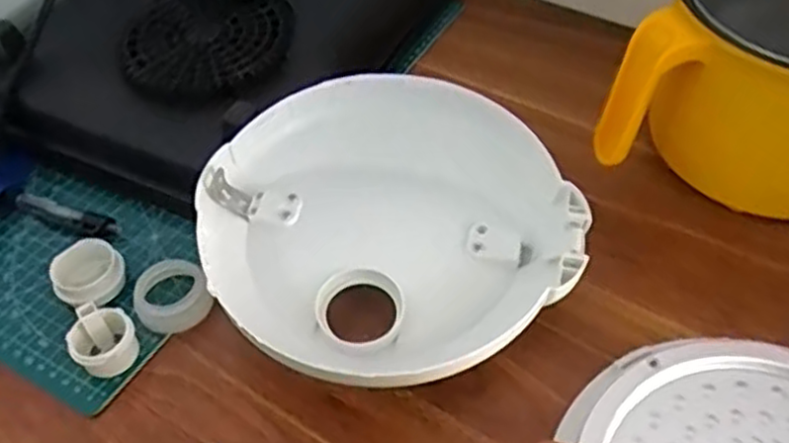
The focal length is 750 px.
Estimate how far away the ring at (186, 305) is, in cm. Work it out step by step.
Endpoints: (133, 299), (213, 299)
Physical span ≈ 4.8 cm
Apparent span = 213 − 133 = 80 px
Depth = focal length × physical span / apparent span = 750 × 4.8 / 80 = 45.0 cm
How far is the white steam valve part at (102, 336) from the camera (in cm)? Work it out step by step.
Endpoints: (93, 303), (94, 376)
Physical span ≈ 4.1 cm
Apparent span = √((94 − 93)² + (376 − 303)²) = 73 px
Depth = focal length × physical span / apparent span = 750 × 4.1 / 73 = 42.1 cm
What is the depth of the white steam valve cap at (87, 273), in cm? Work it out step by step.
Endpoints: (48, 273), (125, 273)
Physical span ≈ 4.7 cm
Apparent span = 125 − 48 = 77 px
Depth = focal length × physical span / apparent span = 750 × 4.7 / 77 = 45.8 cm
